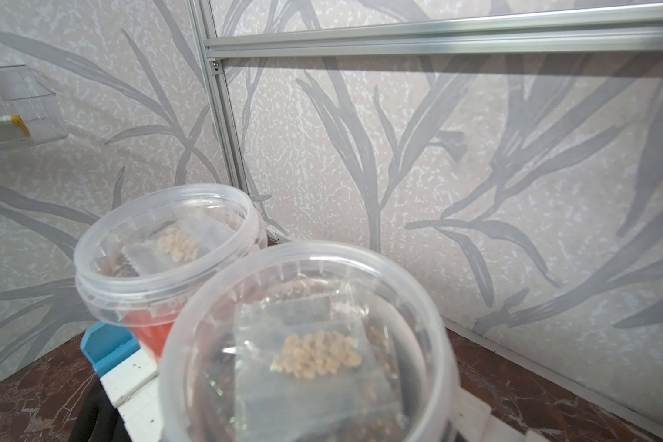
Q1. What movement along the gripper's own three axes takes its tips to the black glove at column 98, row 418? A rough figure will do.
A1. 11 inches left, 11 inches down, 7 inches forward

